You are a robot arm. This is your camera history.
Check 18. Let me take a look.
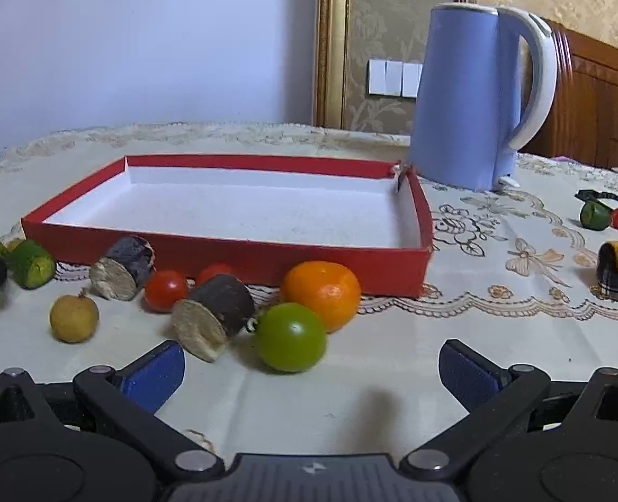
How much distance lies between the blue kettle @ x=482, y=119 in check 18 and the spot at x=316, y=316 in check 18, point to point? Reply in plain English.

Just about 0.358 m.

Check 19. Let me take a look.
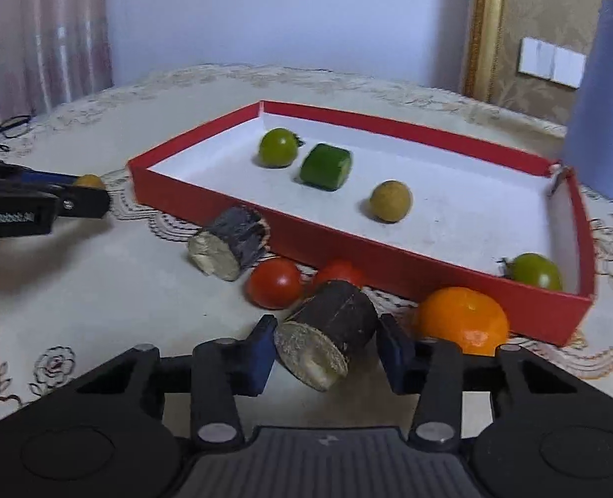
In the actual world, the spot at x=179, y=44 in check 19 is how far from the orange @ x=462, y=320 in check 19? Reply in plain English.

About 1.236 m.

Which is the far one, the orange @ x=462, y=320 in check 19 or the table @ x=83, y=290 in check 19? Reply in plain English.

The table is farther.

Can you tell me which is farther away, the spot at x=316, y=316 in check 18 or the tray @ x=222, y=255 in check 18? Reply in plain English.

The tray @ x=222, y=255 in check 18, by depth.

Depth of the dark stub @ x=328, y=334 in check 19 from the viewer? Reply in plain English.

About 0.120 m from the camera.

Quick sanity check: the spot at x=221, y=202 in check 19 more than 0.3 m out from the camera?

no

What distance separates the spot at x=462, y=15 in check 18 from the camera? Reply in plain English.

I'd say 0.381 m.

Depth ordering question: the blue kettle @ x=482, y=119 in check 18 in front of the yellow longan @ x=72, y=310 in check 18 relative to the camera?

no

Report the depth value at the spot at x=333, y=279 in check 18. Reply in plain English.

Roughly 0.211 m from the viewpoint.

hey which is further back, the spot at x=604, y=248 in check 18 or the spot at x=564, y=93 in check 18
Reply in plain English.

I think the spot at x=564, y=93 in check 18.

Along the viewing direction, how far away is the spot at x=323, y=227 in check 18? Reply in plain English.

About 0.336 m from the camera.

